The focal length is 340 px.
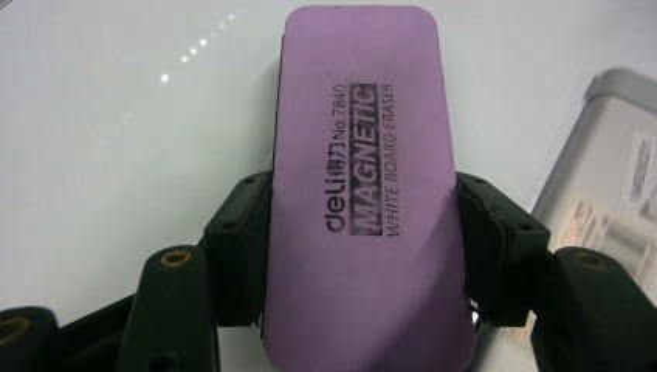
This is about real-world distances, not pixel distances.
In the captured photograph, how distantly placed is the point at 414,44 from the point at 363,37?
1.5cm

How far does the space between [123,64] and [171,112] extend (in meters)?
0.04

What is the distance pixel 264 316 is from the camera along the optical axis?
0.253ft

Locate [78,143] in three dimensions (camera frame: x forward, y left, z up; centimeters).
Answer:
(13.1, 9.9, 1.7)

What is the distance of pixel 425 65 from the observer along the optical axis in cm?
9.6

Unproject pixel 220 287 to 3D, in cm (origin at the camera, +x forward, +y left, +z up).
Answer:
(7.0, 2.2, -2.1)

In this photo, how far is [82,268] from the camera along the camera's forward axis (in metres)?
0.12

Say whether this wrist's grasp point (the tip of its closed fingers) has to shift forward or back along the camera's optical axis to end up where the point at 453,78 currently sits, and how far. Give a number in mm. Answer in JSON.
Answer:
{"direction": "forward", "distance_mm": 26}

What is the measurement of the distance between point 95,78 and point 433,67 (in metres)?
0.14

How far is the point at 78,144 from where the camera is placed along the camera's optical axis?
131mm

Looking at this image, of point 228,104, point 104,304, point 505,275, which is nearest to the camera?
point 505,275

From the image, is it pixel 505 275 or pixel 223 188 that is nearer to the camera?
pixel 505 275

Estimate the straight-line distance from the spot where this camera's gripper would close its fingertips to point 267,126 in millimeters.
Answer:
50

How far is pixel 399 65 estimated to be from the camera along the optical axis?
0.10 m

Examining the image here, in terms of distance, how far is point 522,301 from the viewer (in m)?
0.07

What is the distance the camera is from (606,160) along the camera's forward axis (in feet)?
0.38

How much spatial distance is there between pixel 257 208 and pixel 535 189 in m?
0.10

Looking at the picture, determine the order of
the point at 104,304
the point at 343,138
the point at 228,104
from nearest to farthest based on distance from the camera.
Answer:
the point at 343,138, the point at 104,304, the point at 228,104

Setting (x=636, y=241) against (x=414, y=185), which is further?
(x=636, y=241)

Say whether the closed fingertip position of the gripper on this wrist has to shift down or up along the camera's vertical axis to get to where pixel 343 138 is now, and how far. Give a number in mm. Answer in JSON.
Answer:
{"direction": "up", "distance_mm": 20}

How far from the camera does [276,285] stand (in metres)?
0.08

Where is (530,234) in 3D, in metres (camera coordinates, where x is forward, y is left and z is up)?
(0.064, -0.038, -0.009)

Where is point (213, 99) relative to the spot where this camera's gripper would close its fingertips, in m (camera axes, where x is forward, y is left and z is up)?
(0.024, 0.057, 0.043)

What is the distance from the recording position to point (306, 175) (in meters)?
0.09

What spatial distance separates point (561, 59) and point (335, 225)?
5.18 inches

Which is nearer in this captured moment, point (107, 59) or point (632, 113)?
point (632, 113)

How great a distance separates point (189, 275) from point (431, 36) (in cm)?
9.0
